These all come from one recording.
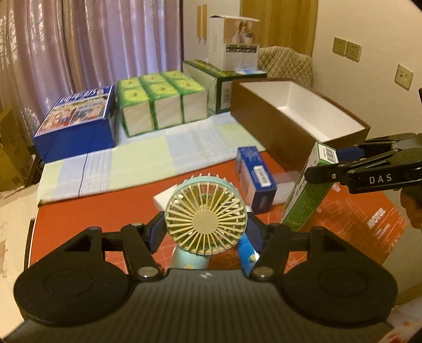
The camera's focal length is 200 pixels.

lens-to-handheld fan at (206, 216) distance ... 0.134 m.
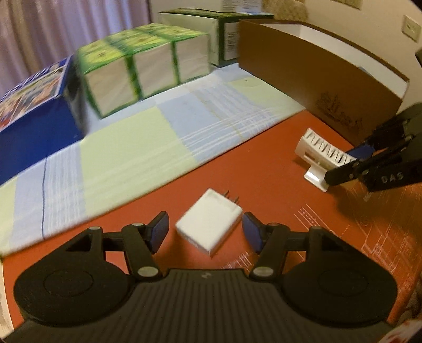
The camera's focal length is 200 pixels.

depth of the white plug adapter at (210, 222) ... 0.169 m.
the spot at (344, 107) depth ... 0.239 m.
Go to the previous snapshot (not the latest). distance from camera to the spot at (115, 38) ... 1.094 m.
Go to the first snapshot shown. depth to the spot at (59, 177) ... 0.387 m.
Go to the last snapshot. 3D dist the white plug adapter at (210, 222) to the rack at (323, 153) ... 0.142 m.
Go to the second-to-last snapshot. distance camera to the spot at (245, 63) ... 0.572 m.
